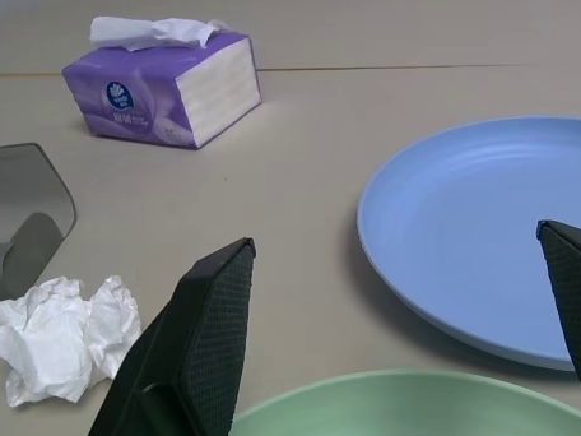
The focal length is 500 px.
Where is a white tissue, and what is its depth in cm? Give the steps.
Location: (64, 343)
Edges: (42, 284), (82, 395)
Size in pixels = √((82 - 42)² + (395 - 284)²) = 118 px
Actual size ≈ 4.8 cm
Depth = focal length × actual size / size in pixels = 500 × 4.8 / 118 = 20.3 cm
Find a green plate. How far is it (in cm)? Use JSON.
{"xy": [400, 411], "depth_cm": 18.8}
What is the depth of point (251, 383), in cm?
20.5
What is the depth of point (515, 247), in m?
0.25
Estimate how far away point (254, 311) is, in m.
0.24
